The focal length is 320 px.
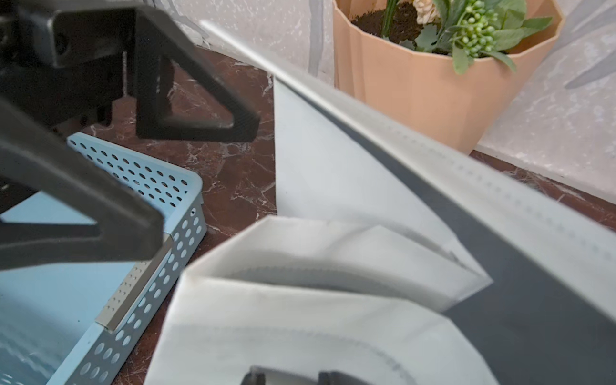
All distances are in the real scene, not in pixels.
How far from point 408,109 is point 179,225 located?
22.3 cm

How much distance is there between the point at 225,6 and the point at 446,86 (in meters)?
0.46

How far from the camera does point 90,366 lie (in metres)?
0.23

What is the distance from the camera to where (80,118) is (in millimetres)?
157

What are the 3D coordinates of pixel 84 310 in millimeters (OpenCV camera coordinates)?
(-222, 109, 303)

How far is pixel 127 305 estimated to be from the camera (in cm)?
23.8

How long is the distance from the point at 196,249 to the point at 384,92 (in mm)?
246

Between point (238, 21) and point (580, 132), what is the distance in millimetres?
533

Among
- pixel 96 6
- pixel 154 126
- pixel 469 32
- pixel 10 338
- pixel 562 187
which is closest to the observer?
pixel 96 6

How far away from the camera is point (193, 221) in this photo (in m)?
0.32

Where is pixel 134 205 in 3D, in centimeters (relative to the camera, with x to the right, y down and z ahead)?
(-4.8, 0.3, 8.6)

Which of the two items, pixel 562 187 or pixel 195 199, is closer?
pixel 195 199

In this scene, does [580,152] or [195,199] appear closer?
[195,199]

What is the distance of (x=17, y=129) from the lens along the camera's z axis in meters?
0.08

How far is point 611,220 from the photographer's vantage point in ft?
1.28

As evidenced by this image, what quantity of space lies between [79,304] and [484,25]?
1.379 feet

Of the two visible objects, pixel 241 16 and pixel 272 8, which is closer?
pixel 272 8

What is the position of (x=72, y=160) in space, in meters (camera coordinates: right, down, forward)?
(-0.062, -0.008, 0.081)

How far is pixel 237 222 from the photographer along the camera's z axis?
375 mm

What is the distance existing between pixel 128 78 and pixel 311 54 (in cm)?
41.2

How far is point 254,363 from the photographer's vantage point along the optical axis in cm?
8.5

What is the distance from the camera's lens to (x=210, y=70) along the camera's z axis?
0.544 ft

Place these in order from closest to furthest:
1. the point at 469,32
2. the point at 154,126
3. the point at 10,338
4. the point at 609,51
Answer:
the point at 154,126
the point at 469,32
the point at 10,338
the point at 609,51
